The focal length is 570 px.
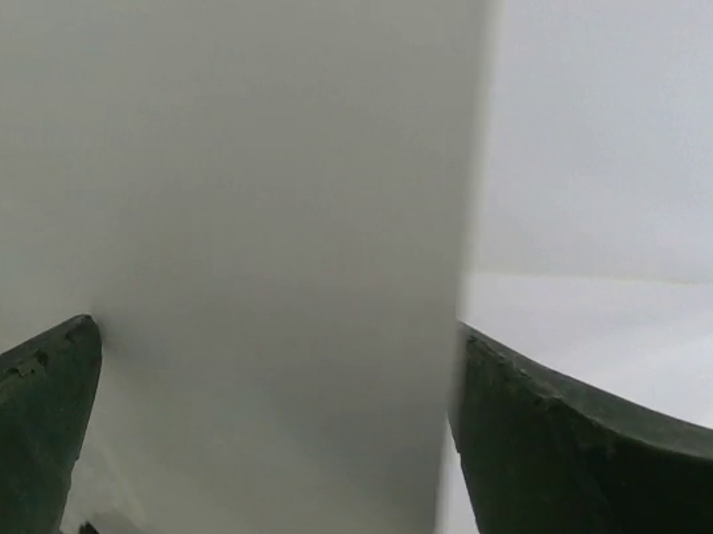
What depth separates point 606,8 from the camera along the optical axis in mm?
591

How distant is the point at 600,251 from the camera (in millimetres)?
946

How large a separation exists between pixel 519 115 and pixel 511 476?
0.68 m

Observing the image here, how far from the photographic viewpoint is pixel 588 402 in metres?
0.10

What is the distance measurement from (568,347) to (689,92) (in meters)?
0.41

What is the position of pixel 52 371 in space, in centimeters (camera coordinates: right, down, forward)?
(-6.2, 2.1, 10.8)

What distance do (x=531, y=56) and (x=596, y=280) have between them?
1.552 ft

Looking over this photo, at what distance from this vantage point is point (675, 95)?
0.68 metres

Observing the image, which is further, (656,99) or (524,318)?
(524,318)

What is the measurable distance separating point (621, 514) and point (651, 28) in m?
0.65

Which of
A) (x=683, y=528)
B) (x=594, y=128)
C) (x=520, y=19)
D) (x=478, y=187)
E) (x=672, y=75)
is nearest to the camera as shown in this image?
(x=683, y=528)

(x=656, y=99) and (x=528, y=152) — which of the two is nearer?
(x=656, y=99)

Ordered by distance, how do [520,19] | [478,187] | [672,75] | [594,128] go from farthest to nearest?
1. [478,187]
2. [594,128]
3. [672,75]
4. [520,19]

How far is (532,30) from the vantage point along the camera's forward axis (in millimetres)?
617

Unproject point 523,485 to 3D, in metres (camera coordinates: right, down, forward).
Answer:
(0.028, 0.038, 0.104)

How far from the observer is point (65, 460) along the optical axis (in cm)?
11.8

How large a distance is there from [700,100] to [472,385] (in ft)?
2.27

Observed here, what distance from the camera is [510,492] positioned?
108mm

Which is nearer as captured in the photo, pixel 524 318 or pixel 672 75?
pixel 672 75

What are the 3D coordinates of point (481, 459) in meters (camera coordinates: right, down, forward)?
(0.025, 0.040, 0.122)

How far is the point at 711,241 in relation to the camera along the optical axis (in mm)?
886

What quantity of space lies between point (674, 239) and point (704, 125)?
22.6 centimetres

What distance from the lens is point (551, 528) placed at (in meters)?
0.09
